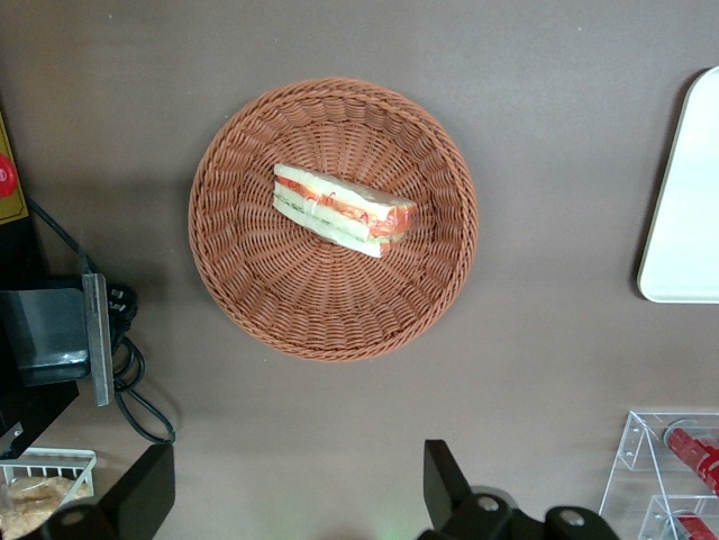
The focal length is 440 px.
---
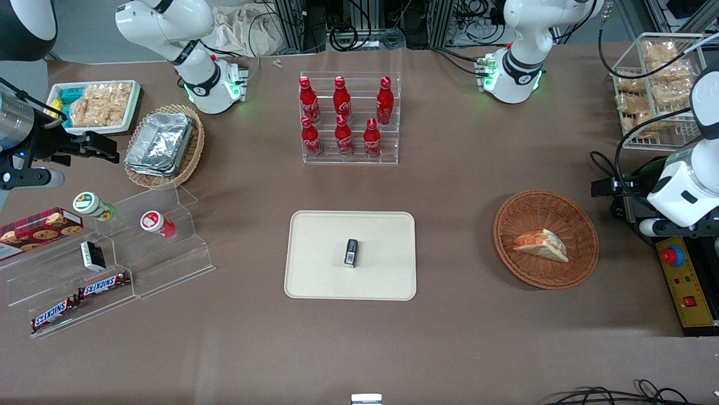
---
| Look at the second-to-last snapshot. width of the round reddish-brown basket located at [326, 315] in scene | 29.2 cm |
